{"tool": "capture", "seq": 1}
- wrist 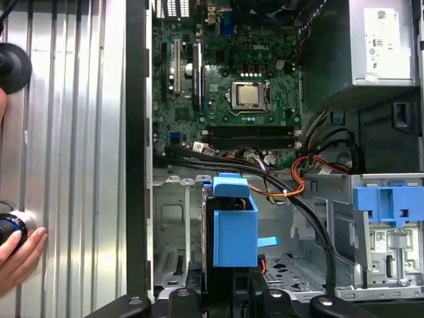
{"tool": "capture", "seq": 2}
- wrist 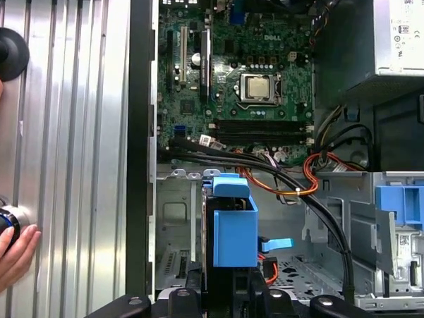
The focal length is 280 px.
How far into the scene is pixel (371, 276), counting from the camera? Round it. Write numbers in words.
twenty-nine centimetres
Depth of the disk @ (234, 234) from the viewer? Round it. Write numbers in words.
twelve centimetres
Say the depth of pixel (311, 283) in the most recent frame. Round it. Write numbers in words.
thirty-four centimetres
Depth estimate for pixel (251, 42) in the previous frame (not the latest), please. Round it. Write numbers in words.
forty-seven centimetres
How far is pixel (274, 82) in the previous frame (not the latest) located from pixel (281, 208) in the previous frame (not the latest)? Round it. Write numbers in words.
twenty-one centimetres
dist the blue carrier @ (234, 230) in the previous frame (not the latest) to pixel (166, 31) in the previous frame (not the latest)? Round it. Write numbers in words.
forty-two centimetres
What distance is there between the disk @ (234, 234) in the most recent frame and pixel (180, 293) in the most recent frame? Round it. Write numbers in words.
three centimetres
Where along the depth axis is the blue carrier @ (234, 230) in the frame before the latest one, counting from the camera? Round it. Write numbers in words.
twelve centimetres
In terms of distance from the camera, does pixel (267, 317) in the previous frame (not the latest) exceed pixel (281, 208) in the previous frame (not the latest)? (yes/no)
no
